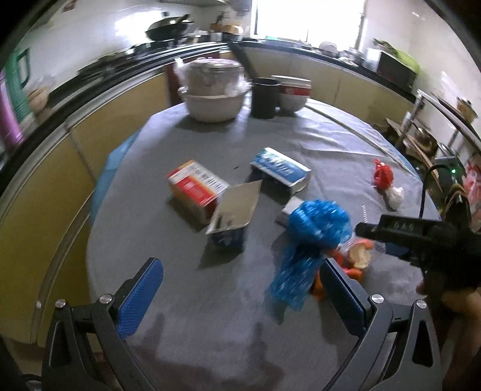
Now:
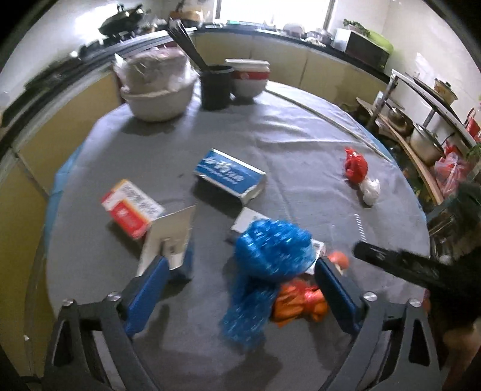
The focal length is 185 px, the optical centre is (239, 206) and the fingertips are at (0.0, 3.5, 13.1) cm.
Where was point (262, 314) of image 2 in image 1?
[307, 278]
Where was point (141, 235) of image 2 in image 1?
[207, 203]
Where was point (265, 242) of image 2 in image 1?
[315, 213]
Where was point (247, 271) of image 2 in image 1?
[296, 241]
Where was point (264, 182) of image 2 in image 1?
[308, 178]
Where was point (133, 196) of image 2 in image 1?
[200, 173]
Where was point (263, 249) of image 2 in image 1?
[313, 218]
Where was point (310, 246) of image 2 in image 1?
[348, 222]
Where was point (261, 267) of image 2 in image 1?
[311, 231]
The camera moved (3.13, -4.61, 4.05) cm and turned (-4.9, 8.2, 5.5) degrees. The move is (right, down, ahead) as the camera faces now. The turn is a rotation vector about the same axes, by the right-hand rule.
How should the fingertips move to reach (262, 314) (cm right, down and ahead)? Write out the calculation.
Match in image 1: (307, 278)
Lens distortion: too large to triangulate
Estimated depth ≈ 15.5 cm
Right of the camera ≈ 2.2 cm
Down from the camera ≈ 10.3 cm
From the fingertips = (right, down, depth) - fingertips = (2.2, 10.3, 15.5) - (0.0, 3.5, 13.1) = (2.2, 6.8, 2.4) cm
Is that point where the fingertips would close? no
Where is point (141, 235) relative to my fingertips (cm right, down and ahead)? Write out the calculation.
Match in image 1: (207, 203)
Lens distortion: significant, but it mostly cancels in the depth
With the camera's turn undone = (207, 203) rotated by (4.9, -8.2, -5.5) degrees = (178, 191)
Disparity in y = 191 - 235 = -44 px
Pixels from centre = 191 - 206 = -15 px
Depth = (focal length · move down - pixels from centre · move ahead) / disparity = (185 · (-4.61) - (-15) · 4.05) / (-44) = (-852.85 - (-60.75)) / (-44) = -792.1 / (-44) = 18.0 cm
Right of the camera ≈ -10.7 cm
Down from the camera ≈ 3.1 cm
From the fingertips = (right, down, depth) - fingertips = (-10.7, 3.1, 18.0) - (0.0, 3.5, 13.1) = (-10.7, -0.4, 4.9) cm
Is that point where the fingertips would close? no
